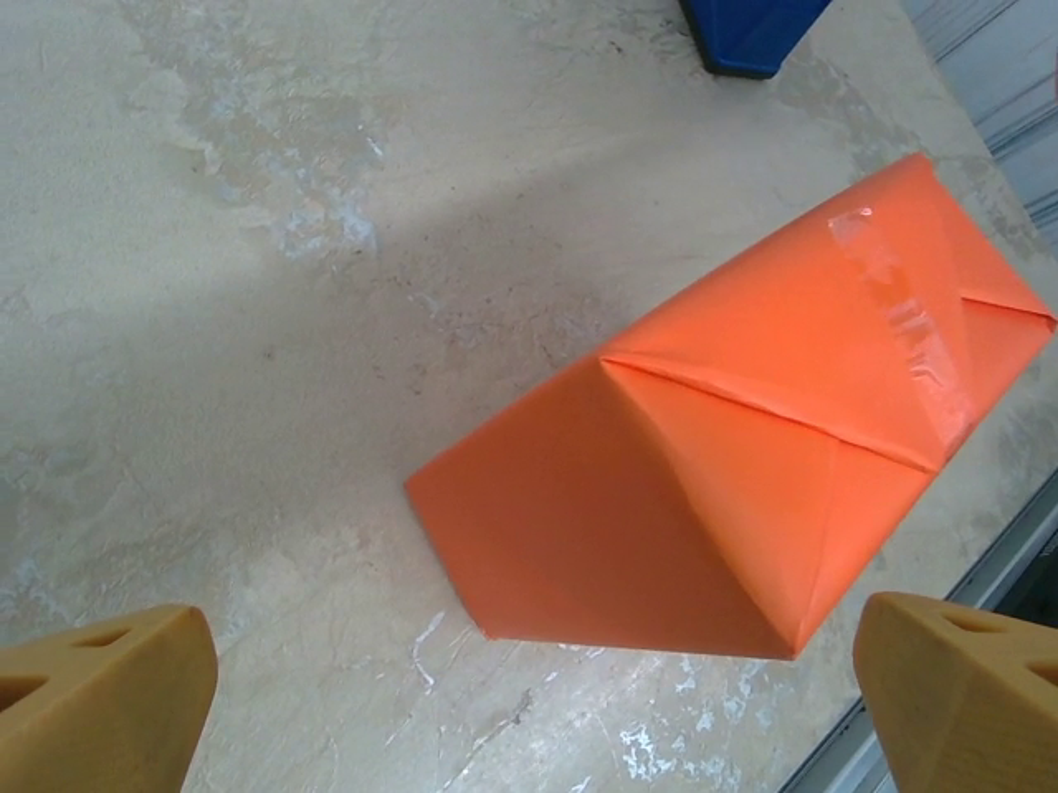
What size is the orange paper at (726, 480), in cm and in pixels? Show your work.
Real size ≈ 20.7 cm
Edge pixels: (492, 637), (1024, 282)
Size in the image = √((1024 - 492)² + (637 - 282)²) = 640 px
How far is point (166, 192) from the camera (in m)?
0.25
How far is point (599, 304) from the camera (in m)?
0.32
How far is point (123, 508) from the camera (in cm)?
21.0
